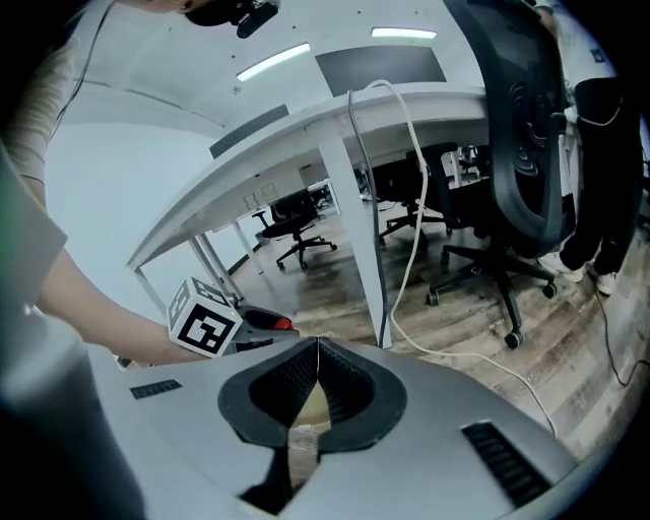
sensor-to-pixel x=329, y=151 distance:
269 mm
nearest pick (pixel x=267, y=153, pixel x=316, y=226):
Pixel x=267, y=153
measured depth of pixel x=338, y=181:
295 mm
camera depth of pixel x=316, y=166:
694 mm
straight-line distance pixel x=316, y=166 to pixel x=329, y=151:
500 mm
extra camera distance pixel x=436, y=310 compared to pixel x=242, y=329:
396 mm
